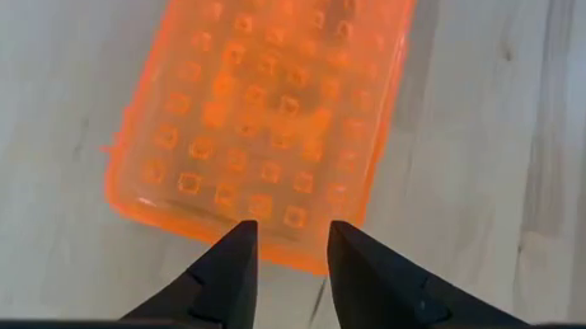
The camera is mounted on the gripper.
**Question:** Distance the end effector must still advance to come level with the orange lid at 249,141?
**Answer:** 10.4 centimetres

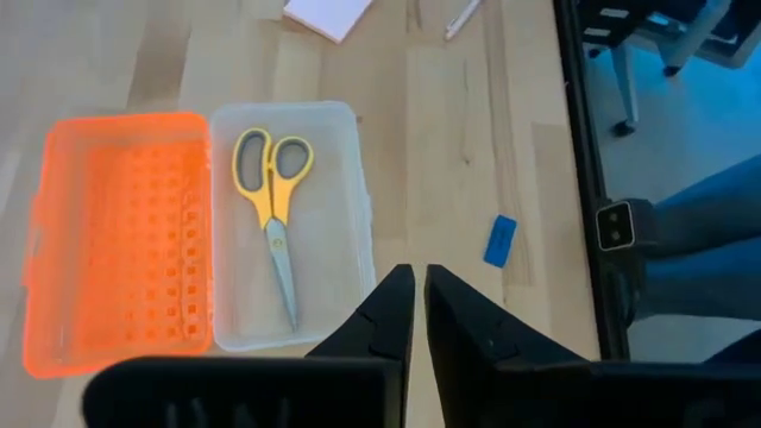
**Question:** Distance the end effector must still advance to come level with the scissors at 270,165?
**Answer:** 26.3 centimetres

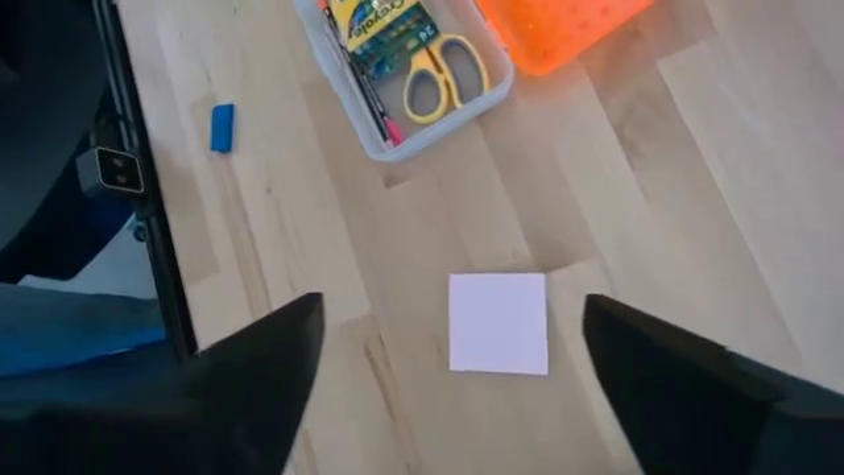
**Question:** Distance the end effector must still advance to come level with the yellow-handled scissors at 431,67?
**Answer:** 29.3 centimetres

